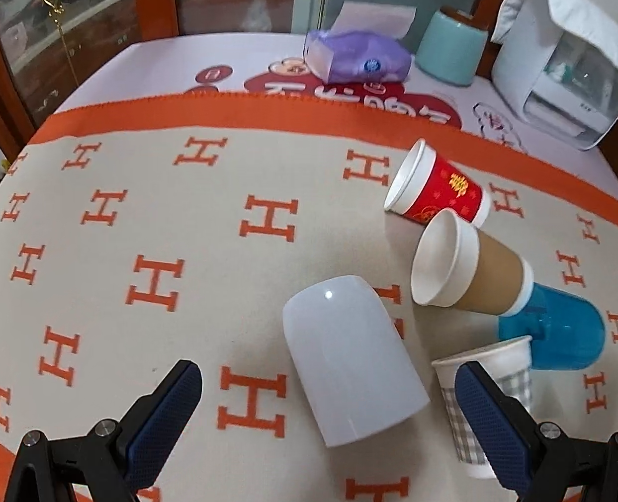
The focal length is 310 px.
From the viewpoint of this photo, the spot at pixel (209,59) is 41.8 cm away.
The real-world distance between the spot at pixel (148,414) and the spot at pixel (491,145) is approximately 45.8 cm.
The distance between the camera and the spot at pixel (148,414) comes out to 7.2 cm.
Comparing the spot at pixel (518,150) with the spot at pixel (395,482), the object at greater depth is the spot at pixel (518,150).
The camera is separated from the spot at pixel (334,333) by 15.8 cm.
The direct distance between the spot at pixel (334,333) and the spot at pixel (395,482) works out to 12.0 cm.
